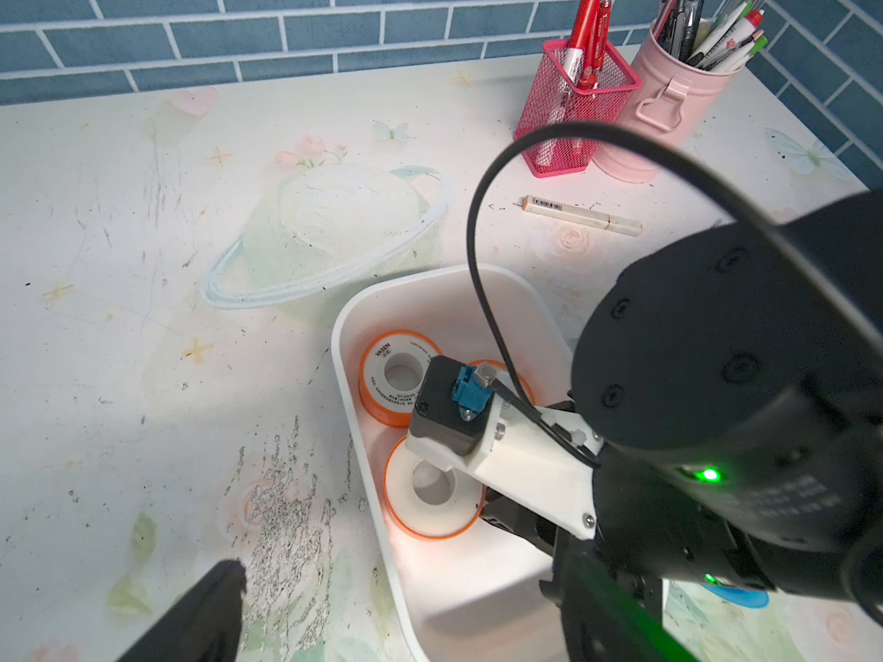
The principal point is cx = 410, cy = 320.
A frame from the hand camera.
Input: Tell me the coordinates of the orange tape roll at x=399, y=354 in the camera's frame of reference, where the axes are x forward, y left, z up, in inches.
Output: [12.0, 0.1, -0.2]
